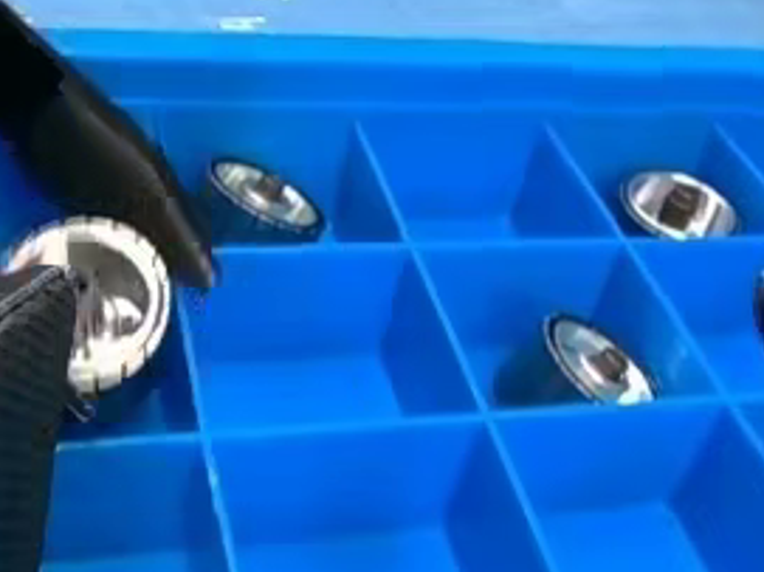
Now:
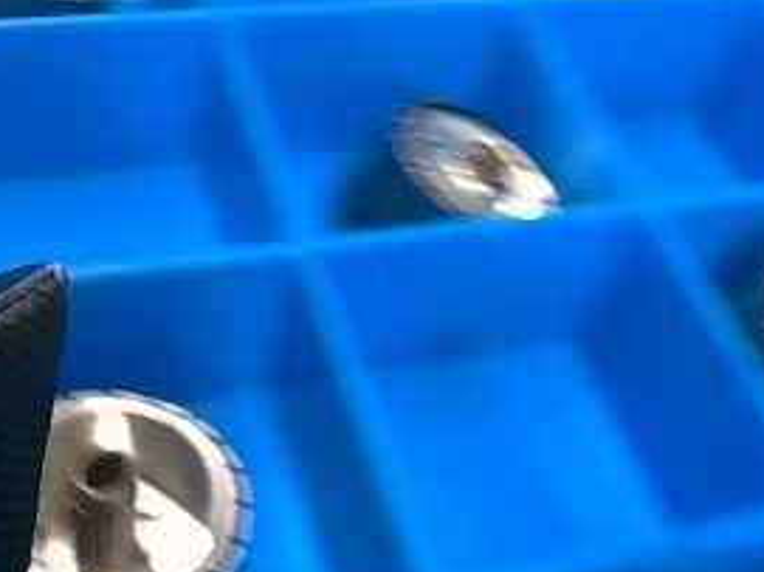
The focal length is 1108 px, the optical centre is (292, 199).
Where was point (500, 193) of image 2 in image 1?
[621, 385]
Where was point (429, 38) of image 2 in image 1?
[560, 267]
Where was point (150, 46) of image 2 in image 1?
[362, 266]
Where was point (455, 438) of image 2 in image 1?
[585, 569]
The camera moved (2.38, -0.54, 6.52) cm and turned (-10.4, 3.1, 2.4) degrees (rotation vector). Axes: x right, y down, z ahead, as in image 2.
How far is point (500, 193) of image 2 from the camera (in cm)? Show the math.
Same point in image 1: (621, 385)
Lens distortion: small
Without the rotation = (621, 385) rotated by (10.4, -3.1, -2.4) degrees = (556, 169)
Disparity in x = 556 − 500 = 56 px
Pixels from centre = 556 − 292 = 264 px
Depth = (focal length × move right − pixels from centre × move ahead) / disparity = (1108 × 2.38 − 264 × 6.52) / 56 = (2637.04 − 1721.28) / 56 = 915.76 / 56 = 16.4 cm
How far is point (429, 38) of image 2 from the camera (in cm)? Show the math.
Same point in image 1: (560, 267)
Lens distortion: small
Without the rotation = (560, 267) rotated by (10.4, -3.1, -2.4) degrees = (497, 56)
Disparity in x = 497 − 429 = 68 px
Pixels from centre = 497 − 292 = 205 px
Depth = (focal length × move right − pixels from centre × move ahead) / disparity = (1108 × 2.38 − 205 × 6.52) / 68 = (2637.04 − 1336.6) / 68 = 1300.44 / 68 = 19.1 cm
